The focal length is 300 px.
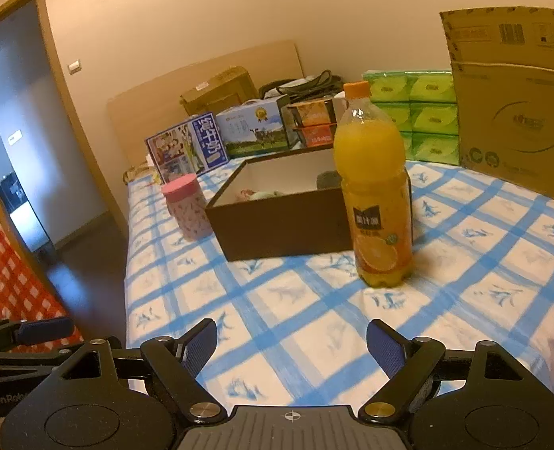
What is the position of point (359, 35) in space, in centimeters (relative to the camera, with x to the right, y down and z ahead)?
(43.2, -105.7, 135.9)

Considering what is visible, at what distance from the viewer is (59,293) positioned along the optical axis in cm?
190.1

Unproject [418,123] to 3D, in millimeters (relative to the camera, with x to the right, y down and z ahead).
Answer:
(368, -274, 693)

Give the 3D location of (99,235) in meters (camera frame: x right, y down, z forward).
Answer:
(-1.742, 0.067, 2.567)

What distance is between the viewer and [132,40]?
1.47m

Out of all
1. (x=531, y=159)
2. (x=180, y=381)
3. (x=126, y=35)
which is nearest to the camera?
(x=180, y=381)

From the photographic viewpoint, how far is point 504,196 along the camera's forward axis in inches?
19.13

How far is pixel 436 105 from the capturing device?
0.64 meters

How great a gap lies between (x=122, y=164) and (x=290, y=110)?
1.26 meters

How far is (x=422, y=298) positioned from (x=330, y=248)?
183 mm

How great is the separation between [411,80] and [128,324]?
851 millimetres

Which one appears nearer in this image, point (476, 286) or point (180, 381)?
point (180, 381)

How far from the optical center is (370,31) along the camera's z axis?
128.0cm

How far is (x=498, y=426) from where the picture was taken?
4.0cm

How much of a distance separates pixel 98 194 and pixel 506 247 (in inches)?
124.40

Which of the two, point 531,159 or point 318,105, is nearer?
point 531,159

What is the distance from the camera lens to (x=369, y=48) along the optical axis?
1.35m

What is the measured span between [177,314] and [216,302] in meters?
0.07

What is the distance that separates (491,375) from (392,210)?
0.29m

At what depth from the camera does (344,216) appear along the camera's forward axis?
1.497 ft

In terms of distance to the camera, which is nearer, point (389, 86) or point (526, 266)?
point (526, 266)

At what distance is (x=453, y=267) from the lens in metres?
0.38

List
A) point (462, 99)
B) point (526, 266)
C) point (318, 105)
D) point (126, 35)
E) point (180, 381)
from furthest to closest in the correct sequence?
point (126, 35)
point (318, 105)
point (462, 99)
point (526, 266)
point (180, 381)
